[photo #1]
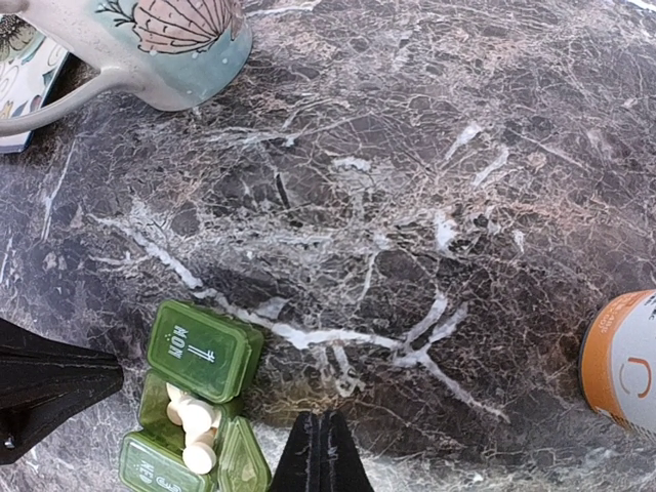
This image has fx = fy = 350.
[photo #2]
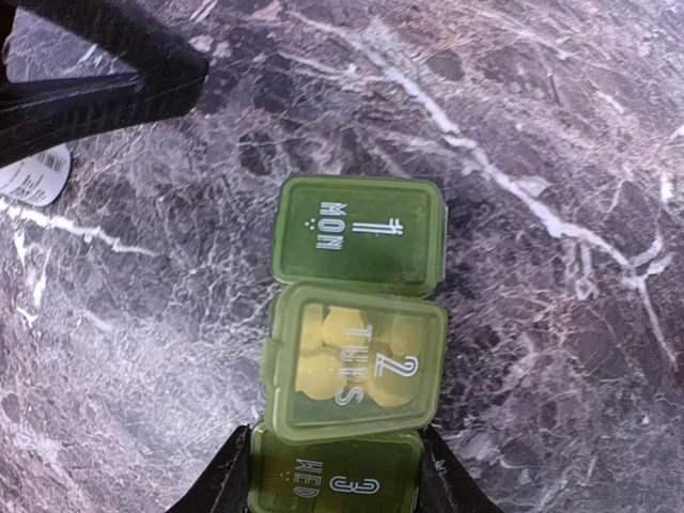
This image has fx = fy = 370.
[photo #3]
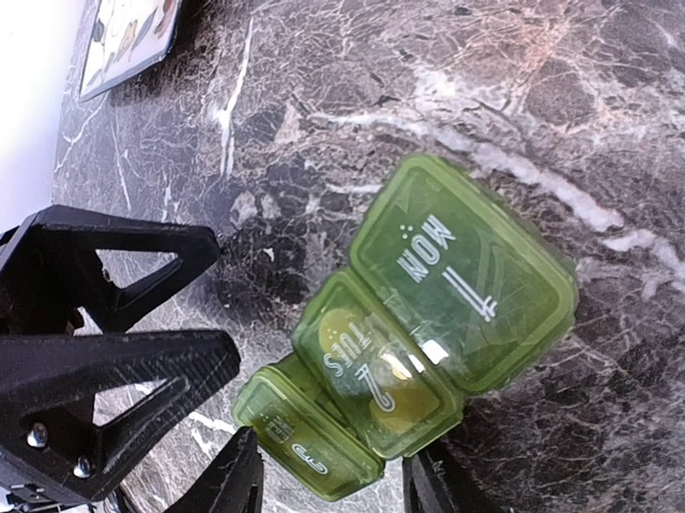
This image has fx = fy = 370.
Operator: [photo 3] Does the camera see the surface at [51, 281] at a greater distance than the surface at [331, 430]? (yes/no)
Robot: Yes.
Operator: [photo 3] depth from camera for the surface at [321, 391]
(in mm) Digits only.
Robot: 84
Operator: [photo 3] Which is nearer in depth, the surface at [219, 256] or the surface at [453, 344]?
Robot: surface at [453, 344]
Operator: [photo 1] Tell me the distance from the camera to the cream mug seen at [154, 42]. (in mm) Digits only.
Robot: 117
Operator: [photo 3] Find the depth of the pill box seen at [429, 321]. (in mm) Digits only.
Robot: 69
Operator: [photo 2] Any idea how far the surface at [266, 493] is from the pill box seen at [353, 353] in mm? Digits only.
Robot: 41
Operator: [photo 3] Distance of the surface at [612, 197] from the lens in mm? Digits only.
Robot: 62
